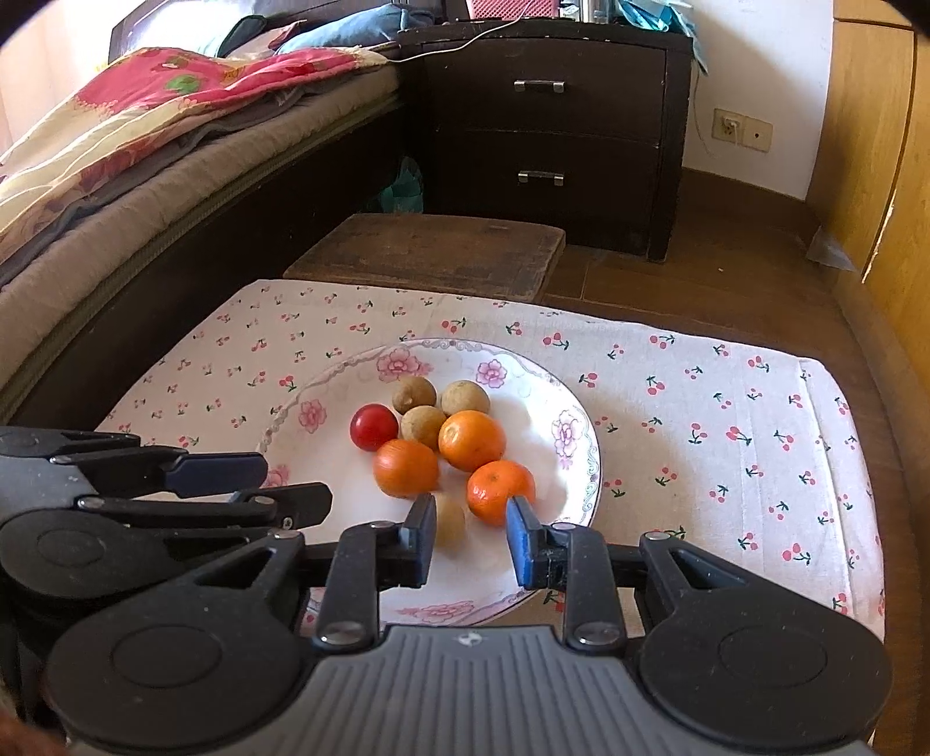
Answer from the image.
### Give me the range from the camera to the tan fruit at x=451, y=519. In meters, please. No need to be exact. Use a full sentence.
The z-distance from the camera to the tan fruit at x=451, y=519 is 0.20 meters.

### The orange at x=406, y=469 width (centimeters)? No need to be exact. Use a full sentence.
The true width of the orange at x=406, y=469 is 3 centimeters.

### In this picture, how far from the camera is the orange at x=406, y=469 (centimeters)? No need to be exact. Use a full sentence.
The range from the camera to the orange at x=406, y=469 is 21 centimeters.

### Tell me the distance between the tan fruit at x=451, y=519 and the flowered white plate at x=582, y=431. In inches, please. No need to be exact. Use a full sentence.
Measured in 3D, the distance from the tan fruit at x=451, y=519 to the flowered white plate at x=582, y=431 is 3 inches.

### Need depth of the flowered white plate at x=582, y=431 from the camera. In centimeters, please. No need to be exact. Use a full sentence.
The distance between the lens and the flowered white plate at x=582, y=431 is 22 centimeters.

